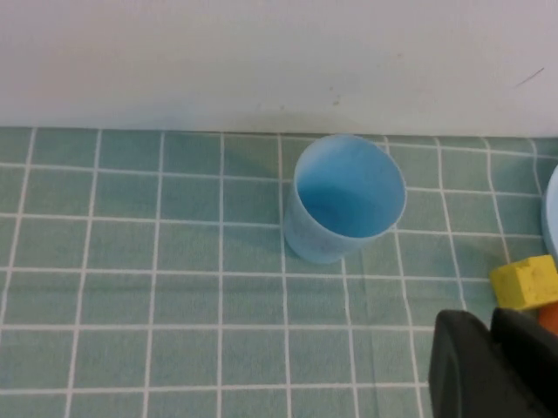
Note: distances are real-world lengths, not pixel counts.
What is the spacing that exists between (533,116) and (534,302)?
6.80 inches

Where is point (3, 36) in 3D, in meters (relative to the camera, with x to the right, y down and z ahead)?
(-0.176, -0.113, 0.339)

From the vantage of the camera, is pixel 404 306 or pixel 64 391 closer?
pixel 64 391

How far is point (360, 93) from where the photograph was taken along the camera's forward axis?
433mm

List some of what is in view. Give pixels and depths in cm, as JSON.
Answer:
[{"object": "cup", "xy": [348, 196], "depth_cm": 44.4}]

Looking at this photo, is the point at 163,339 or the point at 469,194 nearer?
the point at 163,339

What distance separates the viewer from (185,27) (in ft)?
1.134

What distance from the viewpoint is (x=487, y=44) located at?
0.387m

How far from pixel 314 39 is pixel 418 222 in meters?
0.199

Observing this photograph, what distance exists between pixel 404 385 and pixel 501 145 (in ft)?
0.882

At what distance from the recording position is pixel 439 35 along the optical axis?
1.223 ft

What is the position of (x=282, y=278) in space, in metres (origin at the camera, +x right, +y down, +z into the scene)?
(0.002, 0.052, 0.433)

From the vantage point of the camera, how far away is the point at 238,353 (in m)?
0.399

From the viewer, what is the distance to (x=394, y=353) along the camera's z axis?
42.1cm

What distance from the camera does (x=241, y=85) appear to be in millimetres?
409

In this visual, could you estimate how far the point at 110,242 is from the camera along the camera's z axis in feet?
1.376

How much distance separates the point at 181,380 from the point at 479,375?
327mm

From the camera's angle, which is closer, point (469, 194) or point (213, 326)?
point (213, 326)
